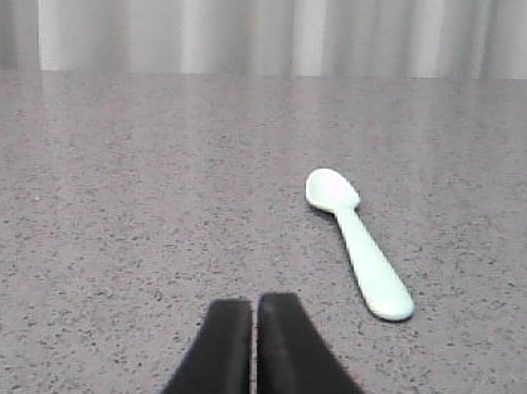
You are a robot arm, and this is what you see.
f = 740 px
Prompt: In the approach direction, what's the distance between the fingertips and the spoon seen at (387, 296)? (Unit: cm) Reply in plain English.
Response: Measured along the approach axis, the fingertips are short of the spoon seen at (387, 296) by 20.2 centimetres.

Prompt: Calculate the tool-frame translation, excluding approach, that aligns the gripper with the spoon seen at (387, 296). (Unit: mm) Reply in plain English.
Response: The alignment correction needed for the spoon seen at (387, 296) in the end effector's frame is 69 millimetres to the right and 118 millimetres down.

